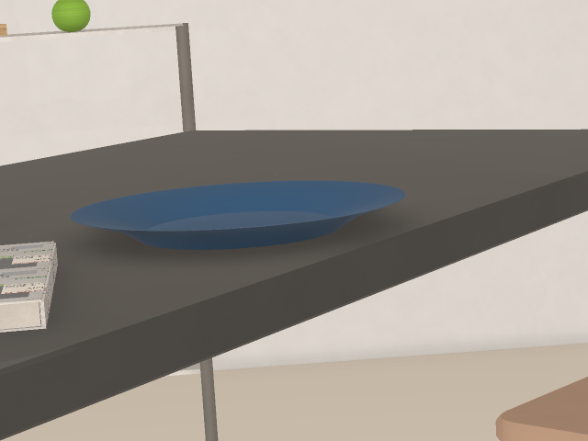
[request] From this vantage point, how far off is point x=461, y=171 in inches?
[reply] Around 48.6 inches.
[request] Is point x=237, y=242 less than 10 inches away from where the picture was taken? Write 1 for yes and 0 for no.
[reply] 0
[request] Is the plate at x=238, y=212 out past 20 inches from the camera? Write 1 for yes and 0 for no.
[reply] 1
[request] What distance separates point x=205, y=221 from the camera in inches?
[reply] Roughly 40.3 inches from the viewpoint.
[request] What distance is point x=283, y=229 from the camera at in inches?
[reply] Estimated at 35.9 inches.
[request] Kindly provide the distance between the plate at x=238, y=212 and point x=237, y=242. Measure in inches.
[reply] About 5.1 inches, straight-line.
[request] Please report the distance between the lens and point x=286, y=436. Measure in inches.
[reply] Somewhere near 136.5 inches.
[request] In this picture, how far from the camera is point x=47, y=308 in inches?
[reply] That's 30.1 inches.
